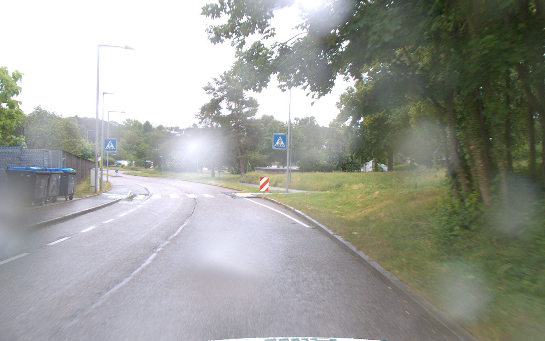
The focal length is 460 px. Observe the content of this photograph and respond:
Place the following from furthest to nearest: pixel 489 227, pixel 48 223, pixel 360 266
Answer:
pixel 48 223, pixel 489 227, pixel 360 266

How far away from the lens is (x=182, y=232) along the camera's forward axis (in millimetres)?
11077

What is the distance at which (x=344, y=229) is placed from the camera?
10.7m

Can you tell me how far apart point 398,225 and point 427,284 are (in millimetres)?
4238

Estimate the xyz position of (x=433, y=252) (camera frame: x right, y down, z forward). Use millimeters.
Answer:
(2555, 1319, 7484)

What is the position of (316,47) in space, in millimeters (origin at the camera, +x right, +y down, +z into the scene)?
(664, -1952, 7812)

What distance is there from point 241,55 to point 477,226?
284 inches

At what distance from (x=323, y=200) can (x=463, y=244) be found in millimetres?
13146

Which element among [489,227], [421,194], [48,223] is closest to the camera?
[489,227]

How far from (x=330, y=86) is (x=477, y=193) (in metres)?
4.17

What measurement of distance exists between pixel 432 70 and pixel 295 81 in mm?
4055

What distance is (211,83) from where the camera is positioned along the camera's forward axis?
69072mm

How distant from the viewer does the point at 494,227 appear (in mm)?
8092

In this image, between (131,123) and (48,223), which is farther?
(131,123)

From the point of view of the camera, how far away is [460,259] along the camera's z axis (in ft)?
23.8

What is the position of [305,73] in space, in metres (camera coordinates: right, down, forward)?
(0.65, -2.07, 10.57)

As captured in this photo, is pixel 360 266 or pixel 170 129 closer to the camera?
pixel 360 266

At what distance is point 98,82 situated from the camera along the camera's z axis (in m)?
26.2

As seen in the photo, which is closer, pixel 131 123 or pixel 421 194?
pixel 421 194

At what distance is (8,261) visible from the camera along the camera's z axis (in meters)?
7.66

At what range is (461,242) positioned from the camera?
26.1 ft

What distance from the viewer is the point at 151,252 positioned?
8391mm

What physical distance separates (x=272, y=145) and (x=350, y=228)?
14.6 m
